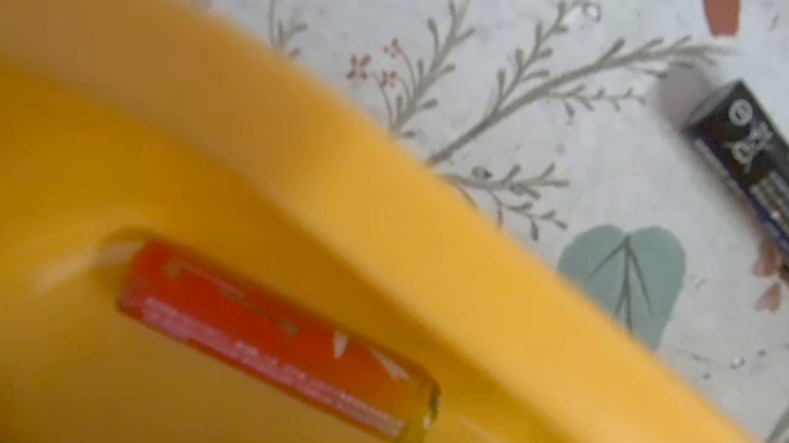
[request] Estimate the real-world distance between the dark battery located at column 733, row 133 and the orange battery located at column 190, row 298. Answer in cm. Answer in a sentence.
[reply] distance from the dark battery located at column 733, row 133 to the orange battery located at column 190, row 298 is roughly 7.4 cm
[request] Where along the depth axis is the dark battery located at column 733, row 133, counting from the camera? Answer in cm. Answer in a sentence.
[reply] The dark battery located at column 733, row 133 sits 9.0 cm from the camera.
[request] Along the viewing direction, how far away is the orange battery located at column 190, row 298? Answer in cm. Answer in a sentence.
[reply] The camera sees the orange battery located at column 190, row 298 at a depth of 8.6 cm.
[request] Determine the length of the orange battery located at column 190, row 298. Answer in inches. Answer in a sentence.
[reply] Based on the photo, the length of the orange battery located at column 190, row 298 is estimated at 1.7 in.
